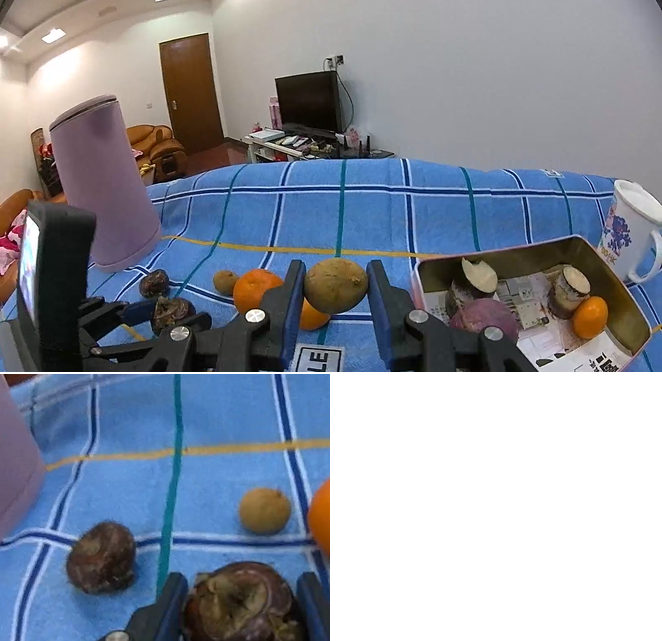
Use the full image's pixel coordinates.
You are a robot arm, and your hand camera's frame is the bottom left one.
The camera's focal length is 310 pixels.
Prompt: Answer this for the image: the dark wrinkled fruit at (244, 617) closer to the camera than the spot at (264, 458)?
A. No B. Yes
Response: B

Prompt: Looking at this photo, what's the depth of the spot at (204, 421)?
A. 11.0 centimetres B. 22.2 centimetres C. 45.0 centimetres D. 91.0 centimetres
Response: B

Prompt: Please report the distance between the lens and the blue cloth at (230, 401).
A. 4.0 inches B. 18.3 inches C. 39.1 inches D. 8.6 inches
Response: D

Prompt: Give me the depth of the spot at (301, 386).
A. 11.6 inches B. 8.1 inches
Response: B

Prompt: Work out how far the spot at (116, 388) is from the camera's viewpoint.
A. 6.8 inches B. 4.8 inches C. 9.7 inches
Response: C

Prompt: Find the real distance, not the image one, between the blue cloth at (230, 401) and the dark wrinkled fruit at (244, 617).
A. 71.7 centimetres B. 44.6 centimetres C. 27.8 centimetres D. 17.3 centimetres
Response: D

